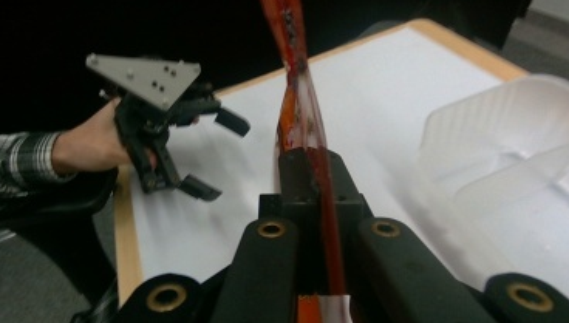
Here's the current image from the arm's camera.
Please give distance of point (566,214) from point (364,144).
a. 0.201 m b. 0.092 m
a. 0.201 m
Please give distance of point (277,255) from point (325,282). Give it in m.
0.023 m
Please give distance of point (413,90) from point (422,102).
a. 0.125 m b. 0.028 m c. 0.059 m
b. 0.028 m
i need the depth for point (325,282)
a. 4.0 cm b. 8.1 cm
b. 8.1 cm
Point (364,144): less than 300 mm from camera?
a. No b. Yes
a. No
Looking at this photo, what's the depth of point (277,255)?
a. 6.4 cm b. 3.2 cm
a. 6.4 cm
